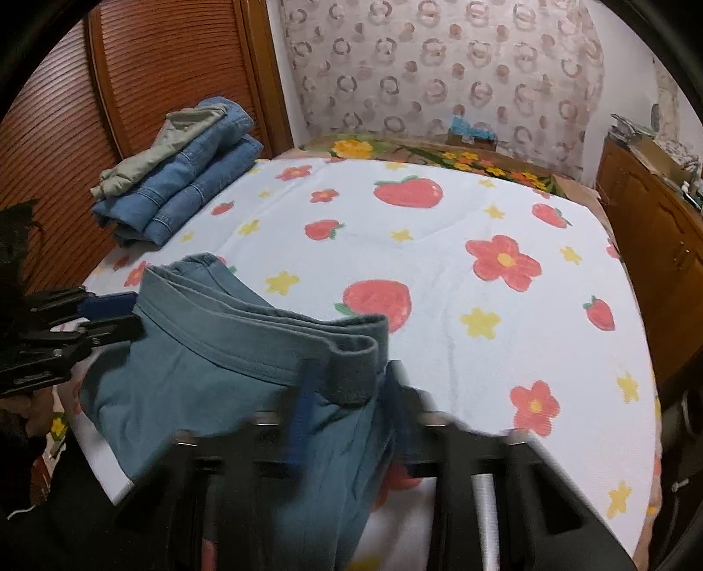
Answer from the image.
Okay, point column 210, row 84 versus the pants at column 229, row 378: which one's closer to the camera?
pants at column 229, row 378
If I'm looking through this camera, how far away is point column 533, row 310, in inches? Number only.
6.6
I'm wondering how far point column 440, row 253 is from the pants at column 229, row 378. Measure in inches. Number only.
7.2
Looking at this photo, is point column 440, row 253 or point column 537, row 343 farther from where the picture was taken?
point column 440, row 253
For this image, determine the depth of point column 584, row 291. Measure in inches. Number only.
6.8
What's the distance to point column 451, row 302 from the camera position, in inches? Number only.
7.1
